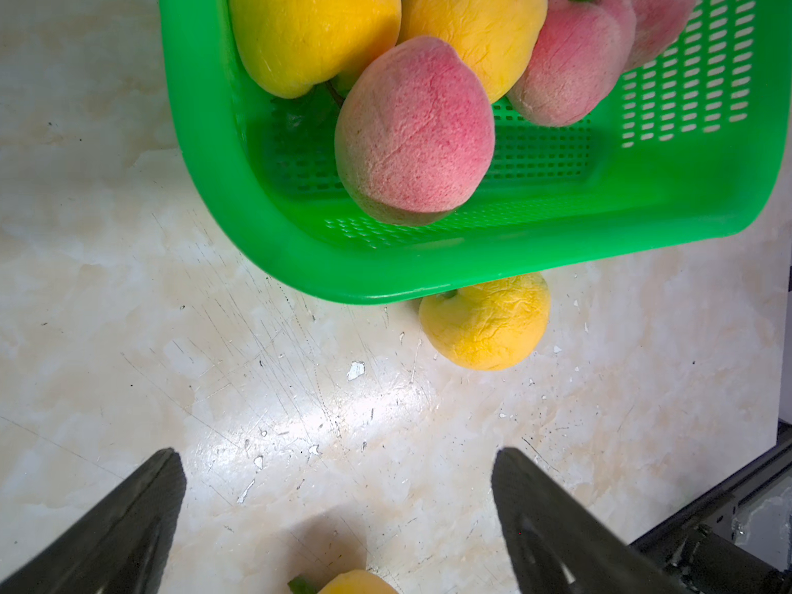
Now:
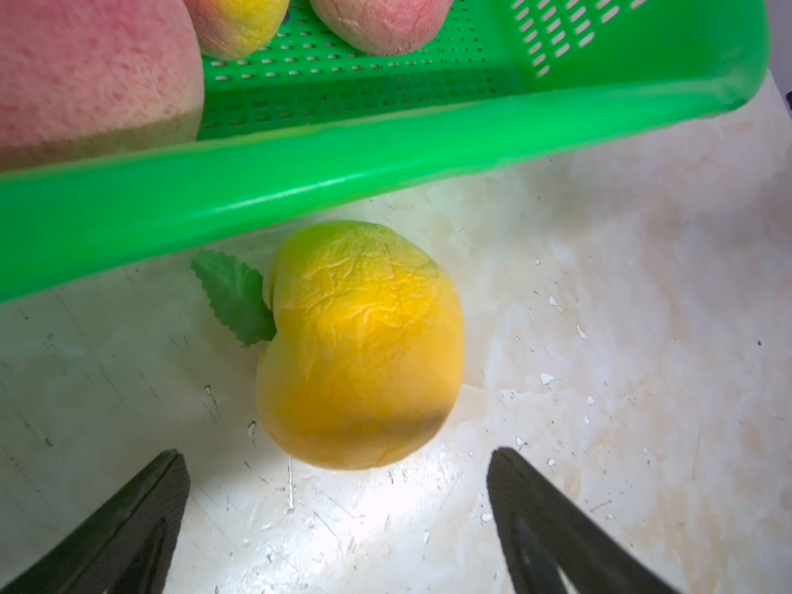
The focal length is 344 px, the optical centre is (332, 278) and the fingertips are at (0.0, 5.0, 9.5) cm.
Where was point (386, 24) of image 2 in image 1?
[551, 117]
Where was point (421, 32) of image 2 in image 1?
[566, 124]
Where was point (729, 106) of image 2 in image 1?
[726, 233]
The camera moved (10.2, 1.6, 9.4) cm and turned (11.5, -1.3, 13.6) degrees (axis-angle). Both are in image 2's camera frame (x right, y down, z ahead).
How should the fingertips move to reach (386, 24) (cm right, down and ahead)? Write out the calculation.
Match in image 1: (551, 117)
Lens distortion: small
Corrected for the turn = (551, 117) rotated by (-11.5, 1.3, -13.6) degrees = (510, 150)
Shift in y = 150 - 24 = 126 px
Pixels from centre = 150 - 278 = -128 px
Depth = (focal length × move down - pixels from centre × move ahead) / shift = (344 × 1.6 - (-128) × 9.4) / 126 = (550.4 - (-1203.2)) / 126 = 1753.6 / 126 = 13.9 cm
Right of the camera ≈ 2.2 cm
Down from the camera ≈ -9.6 cm
Offset = (right, down, depth) - fingertips = (2.2, -9.6, 13.9) - (0.0, 5.0, 9.5) = (2.2, -14.6, 4.4) cm
Is that point where the fingertips would close? no
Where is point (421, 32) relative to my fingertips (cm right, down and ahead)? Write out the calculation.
Match in image 1: (566, 124)
Lens distortion: small
Corrected for the turn = (566, 124) rotated by (-11.5, 1.3, -13.6) degrees = (526, 152)
Shift in y = 152 - 32 = 120 px
Pixels from centre = 152 - 278 = -126 px
Depth = (focal length × move down - pixels from centre × move ahead) / shift = (344 × 1.6 - (-126) × 9.4) / 120 = (550.4 - (-1184.4)) / 120 = 1734.8 / 120 = 14.5 cm
Right of the camera ≈ 3.7 cm
Down from the camera ≈ -9.7 cm
Offset = (right, down, depth) - fingertips = (3.7, -9.7, 14.5) - (0.0, 5.0, 9.5) = (3.7, -14.7, 5.0) cm
Is that point where the fingertips would close? no
